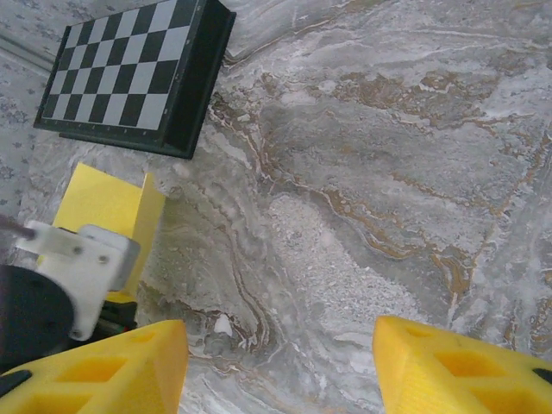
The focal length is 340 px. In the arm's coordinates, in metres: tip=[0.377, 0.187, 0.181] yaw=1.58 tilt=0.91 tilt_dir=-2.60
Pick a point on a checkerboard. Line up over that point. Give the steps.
Checkerboard: pixel (129, 69)
Where the gripper would land: (415, 321)
Gap right in the image ≈ -0.283 m
Gap up in the image ≈ 0.298 m
Image right, in the arm's axes = (cos(yaw), sin(yaw)) = (cos(1.58), sin(1.58)) = (-0.009, 1.000)
Image up, in the arm's axes = (-sin(yaw), cos(yaw)) = (-1.000, -0.009)
Move = gap right * image right + gap up * image up = -0.283 * (-0.009, 1.000) + 0.298 * (-1.000, -0.009) = (-0.295, -0.286) m
New position = tip + move = (0.377, 0.187) + (-0.295, -0.286) = (0.082, -0.099) m
Length of the move = sqrt((-0.295)^2 + (-0.286)^2) = 0.411 m
Lined up before the move (within 0.02 m)? 0.411 >= 0.02, so no
